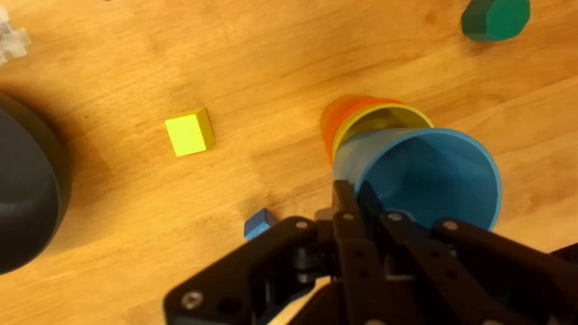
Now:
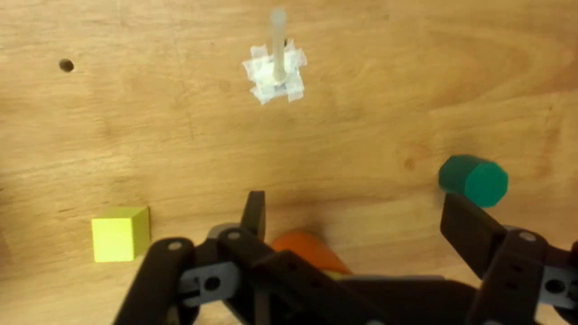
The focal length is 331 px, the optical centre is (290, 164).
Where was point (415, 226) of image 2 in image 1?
[444, 79]
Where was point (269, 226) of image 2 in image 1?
[309, 105]
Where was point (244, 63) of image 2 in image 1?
out of view
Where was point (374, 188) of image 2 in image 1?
[399, 50]
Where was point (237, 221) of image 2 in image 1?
[281, 106]
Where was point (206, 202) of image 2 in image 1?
[252, 95]
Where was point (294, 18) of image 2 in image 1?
out of view
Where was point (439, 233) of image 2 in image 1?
[469, 80]
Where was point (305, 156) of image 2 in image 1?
[329, 32]
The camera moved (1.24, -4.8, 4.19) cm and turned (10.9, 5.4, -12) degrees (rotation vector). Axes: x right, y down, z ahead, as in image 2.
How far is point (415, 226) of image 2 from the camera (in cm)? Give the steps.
Same point in image 1: (444, 79)
Lens distortion: small
Corrected for the turn = (444, 79) rotated by (-10.9, -5.4, 12) degrees = (412, 174)
Disparity in y = 174 − 226 = -52 px
Pixels from centre = 174 − 164 = 10 px
Depth = (focal length × move down − pixels from centre × move ahead) / disparity = (331 × (-4.8) − 10 × 4.19) / (-52) = (-1588.8 − 41.9) / (-52) = -1630.7 / (-52) = 31.4 cm
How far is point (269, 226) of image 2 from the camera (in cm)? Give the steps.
Same point in image 1: (309, 105)
Lens distortion: small
Corrected for the turn = (309, 105) rotated by (-10.9, -5.4, 12) degrees = (283, 170)
Disparity in y = 170 − 226 = -56 px
Pixels from centre = 170 − 164 = 6 px
Depth = (focal length × move down − pixels from centre × move ahead) / disparity = (331 × (-4.8) − 6 × 4.19) / (-56) = (-1588.8 − 25.14) / (-56) = -1613.94 / (-56) = 28.8 cm
